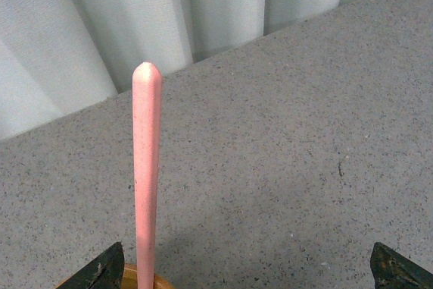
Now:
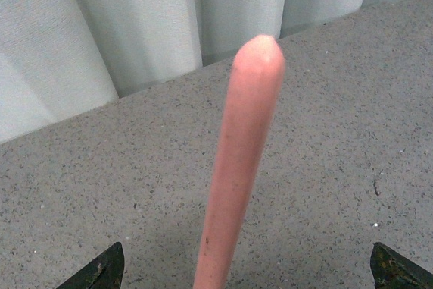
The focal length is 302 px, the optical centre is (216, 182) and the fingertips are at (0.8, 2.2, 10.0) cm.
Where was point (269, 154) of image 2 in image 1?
[247, 141]
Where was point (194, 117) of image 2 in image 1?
[183, 109]
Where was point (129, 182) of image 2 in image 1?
[125, 167]
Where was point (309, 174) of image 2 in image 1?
[282, 158]
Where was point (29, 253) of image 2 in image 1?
[41, 227]
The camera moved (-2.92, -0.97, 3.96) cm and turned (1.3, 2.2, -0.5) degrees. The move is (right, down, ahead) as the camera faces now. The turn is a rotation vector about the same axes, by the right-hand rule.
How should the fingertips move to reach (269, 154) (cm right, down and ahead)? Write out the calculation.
Same point in image 1: (247, 141)
Lens distortion: small
Corrected for the turn = (247, 141) rotated by (-1.3, -2.2, 0.5) degrees = (236, 148)
Shift in x = 236 - 269 = -33 px
Pixels from centre = 236 - 216 = 20 px
Depth = (focal length * move right - pixels from centre * move ahead) / shift = (302 * (-2.92) - 20 * 3.96) / (-33) = (-881.84 - 79.2) / (-33) = -961.04 / (-33) = 29.1 cm
Right of the camera = (x - centre x) * depth / focal length = (269 - 216) * 29.1 / 302 = 5.1 cm
Down from the camera = (y - centre y) * depth / focal length = (154 - 182) * 29.1 / 302 = -2.7 cm
Offset = (right, down, depth) - fingertips = (5.1, -2.7, 29.1) - (0.8, 2.2, 10.0) = (4.3, -4.9, 19.1) cm
Would closing now pinch that exact spot? no
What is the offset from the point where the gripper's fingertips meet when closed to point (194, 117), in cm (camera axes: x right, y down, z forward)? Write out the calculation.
Same point in image 1: (183, 109)
Lens distortion: small
Corrected for the turn = (183, 109) rotated by (-1.3, -2.2, 0.5) degrees = (172, 116)
Shift in x = 172 - 194 = -22 px
Pixels from centre = 172 - 216 = -44 px
Depth = (focal length * move right - pixels from centre * move ahead) / shift = (302 * (-2.92) - (-44) * 3.96) / (-22) = (-881.84 - (-174.24)) / (-22) = -707.6 / (-22) = 32.2 cm
Right of the camera = (x - centre x) * depth / focal length = (194 - 216) * 32.2 / 302 = -2.3 cm
Down from the camera = (y - centre y) * depth / focal length = (117 - 182) * 32.2 / 302 = -6.9 cm
Offset = (right, down, depth) - fingertips = (-2.3, -6.9, 32.2) - (0.8, 2.2, 10.0) = (-3.1, -9.1, 22.2) cm
Would closing now pinch that exact spot? no
